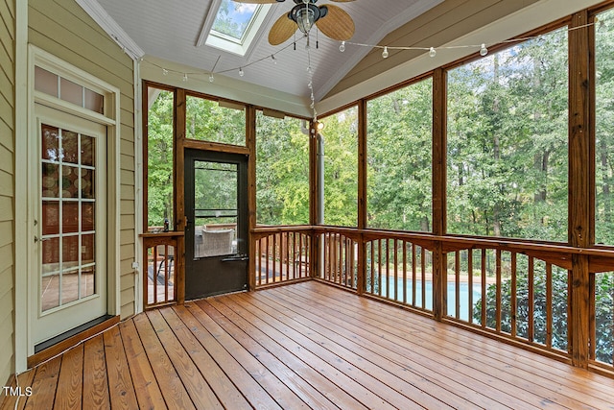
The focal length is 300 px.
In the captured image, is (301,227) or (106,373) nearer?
(106,373)

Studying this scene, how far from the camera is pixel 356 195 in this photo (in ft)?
14.6

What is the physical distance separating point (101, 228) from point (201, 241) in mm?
1183

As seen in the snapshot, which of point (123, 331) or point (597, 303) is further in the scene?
point (123, 331)

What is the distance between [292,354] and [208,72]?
11.4 ft

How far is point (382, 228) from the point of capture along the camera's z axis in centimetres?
389

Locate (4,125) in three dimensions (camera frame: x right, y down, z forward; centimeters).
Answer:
(-193, -51, 189)

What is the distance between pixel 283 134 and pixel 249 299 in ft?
8.66

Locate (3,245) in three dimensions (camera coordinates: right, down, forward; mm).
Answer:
(-1951, 259, 1899)

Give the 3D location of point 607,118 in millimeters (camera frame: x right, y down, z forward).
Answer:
(2226, -639, 2188)

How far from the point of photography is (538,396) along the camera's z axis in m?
1.88

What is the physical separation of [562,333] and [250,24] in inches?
174

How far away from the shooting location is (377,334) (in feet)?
9.18

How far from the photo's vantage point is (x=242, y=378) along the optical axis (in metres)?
2.09

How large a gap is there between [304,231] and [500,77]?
3.26 meters

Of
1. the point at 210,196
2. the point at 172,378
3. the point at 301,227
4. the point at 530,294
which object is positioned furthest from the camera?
the point at 301,227

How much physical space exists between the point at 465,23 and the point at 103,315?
15.4 ft

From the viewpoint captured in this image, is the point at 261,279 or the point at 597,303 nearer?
the point at 597,303

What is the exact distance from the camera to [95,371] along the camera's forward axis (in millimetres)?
2186

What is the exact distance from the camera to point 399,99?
3705mm

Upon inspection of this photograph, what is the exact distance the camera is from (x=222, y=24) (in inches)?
140

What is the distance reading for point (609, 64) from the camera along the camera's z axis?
2.19 meters

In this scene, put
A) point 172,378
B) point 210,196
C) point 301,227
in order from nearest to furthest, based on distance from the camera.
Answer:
point 172,378 → point 210,196 → point 301,227
